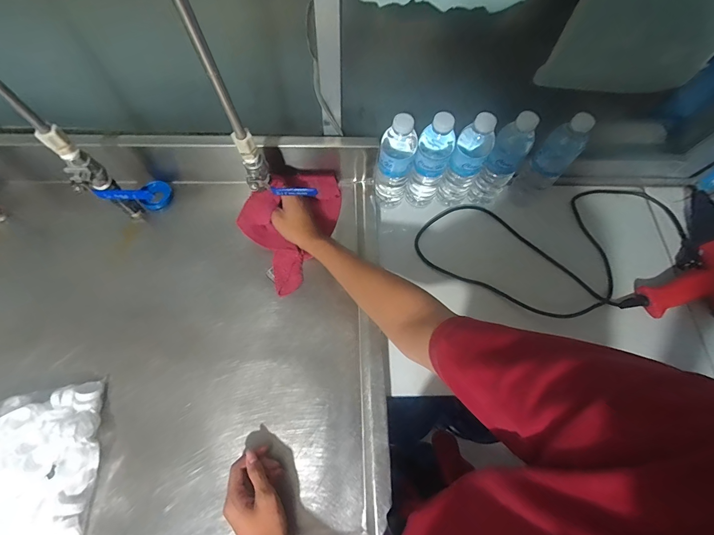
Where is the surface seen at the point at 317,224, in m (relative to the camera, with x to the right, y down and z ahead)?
(-0.070, -0.076, 0.602)

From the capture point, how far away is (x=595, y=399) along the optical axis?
0.682 ft

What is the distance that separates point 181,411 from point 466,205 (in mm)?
634

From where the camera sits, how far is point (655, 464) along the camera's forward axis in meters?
0.169

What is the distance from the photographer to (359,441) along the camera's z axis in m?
0.496

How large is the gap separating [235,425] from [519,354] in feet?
1.383

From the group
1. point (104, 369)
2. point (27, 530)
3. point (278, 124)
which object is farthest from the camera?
point (278, 124)

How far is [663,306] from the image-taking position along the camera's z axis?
1.960 ft

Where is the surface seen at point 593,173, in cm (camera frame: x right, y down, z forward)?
(50.0, -19.9, 71.5)

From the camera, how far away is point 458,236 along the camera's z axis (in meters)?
0.692

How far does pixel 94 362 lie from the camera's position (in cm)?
51.6

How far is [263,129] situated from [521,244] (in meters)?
0.541

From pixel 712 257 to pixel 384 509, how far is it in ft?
2.369

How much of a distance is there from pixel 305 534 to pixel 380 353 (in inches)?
10.25

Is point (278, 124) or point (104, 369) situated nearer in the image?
point (104, 369)

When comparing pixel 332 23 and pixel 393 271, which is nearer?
pixel 332 23

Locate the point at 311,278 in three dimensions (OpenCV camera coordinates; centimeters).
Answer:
(-7.8, 1.9, 58.2)

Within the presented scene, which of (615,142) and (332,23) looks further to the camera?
(615,142)

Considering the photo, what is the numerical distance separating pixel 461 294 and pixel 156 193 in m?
0.590

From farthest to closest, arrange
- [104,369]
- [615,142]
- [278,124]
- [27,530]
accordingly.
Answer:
[615,142] > [278,124] > [104,369] > [27,530]

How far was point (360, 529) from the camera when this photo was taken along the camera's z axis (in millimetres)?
454

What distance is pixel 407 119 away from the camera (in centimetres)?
51.0

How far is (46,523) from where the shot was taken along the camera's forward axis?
422mm
